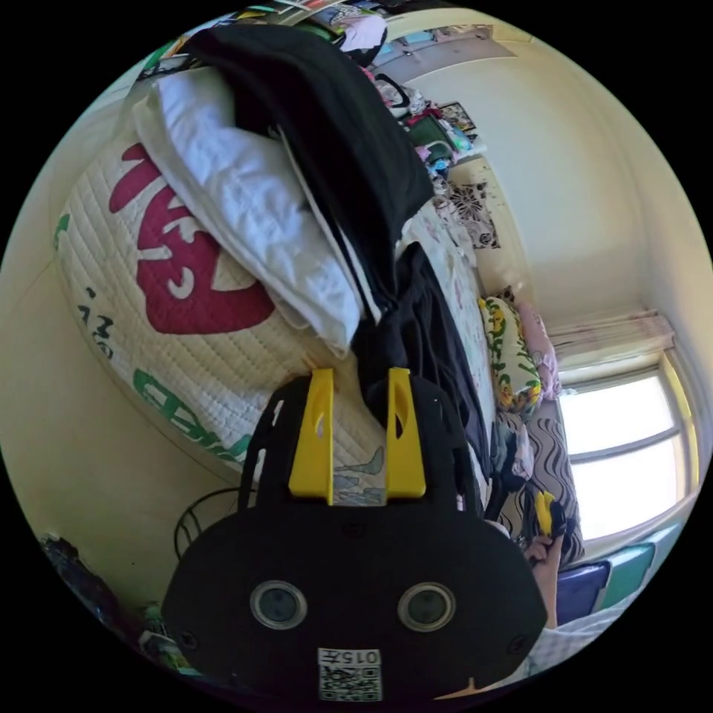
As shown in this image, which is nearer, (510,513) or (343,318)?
(343,318)

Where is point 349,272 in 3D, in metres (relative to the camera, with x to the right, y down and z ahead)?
(-0.007, -0.052, 0.113)

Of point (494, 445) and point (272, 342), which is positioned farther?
point (494, 445)

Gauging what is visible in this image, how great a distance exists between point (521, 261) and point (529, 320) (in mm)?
654

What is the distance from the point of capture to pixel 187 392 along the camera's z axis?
0.101m

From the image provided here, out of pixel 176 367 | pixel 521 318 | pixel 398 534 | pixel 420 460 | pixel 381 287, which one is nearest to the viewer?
pixel 398 534

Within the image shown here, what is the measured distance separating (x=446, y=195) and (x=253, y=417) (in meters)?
1.646

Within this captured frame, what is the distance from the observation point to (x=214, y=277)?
9.2 cm

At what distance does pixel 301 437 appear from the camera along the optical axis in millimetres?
78

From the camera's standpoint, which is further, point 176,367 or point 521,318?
point 521,318

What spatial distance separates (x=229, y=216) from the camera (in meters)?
0.076

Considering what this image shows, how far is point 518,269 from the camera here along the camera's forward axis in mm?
1482

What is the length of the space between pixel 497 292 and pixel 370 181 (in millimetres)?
2119

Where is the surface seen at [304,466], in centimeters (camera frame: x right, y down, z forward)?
(-2.0, 3.6, 6.7)

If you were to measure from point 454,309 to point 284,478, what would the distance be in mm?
590

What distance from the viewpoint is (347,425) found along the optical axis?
0.165 metres

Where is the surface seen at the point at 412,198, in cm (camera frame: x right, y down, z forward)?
(5.4, -17.4, 17.5)

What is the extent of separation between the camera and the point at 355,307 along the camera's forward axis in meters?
0.124

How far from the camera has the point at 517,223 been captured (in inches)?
48.08

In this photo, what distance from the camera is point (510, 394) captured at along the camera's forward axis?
43.27 inches

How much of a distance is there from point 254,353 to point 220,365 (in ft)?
0.074

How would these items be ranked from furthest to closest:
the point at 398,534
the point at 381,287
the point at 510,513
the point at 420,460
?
the point at 510,513 > the point at 381,287 > the point at 420,460 > the point at 398,534

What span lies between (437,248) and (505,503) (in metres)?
1.211
